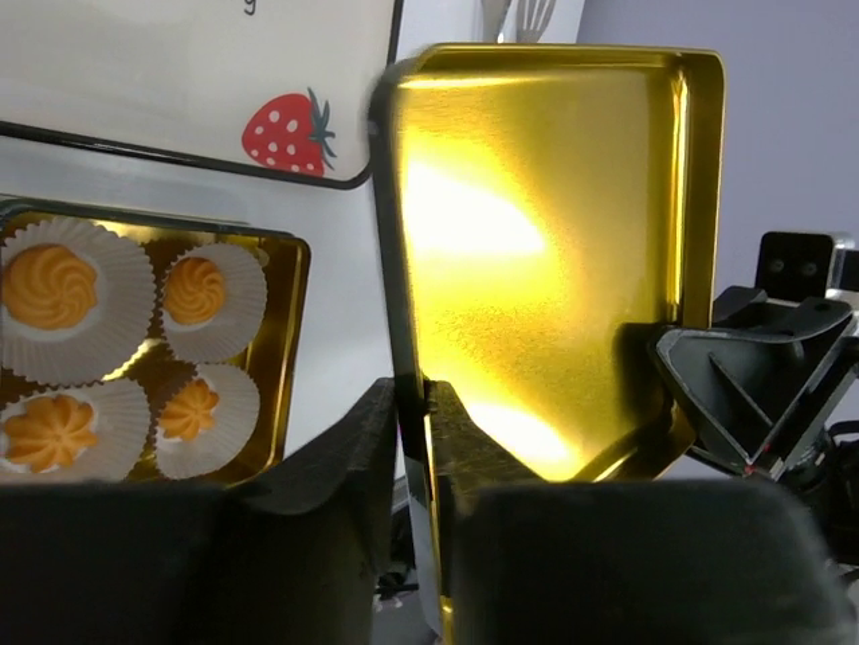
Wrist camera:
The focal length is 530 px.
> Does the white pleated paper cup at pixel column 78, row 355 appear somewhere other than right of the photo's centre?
yes
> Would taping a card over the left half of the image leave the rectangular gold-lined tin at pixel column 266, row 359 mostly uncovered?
no
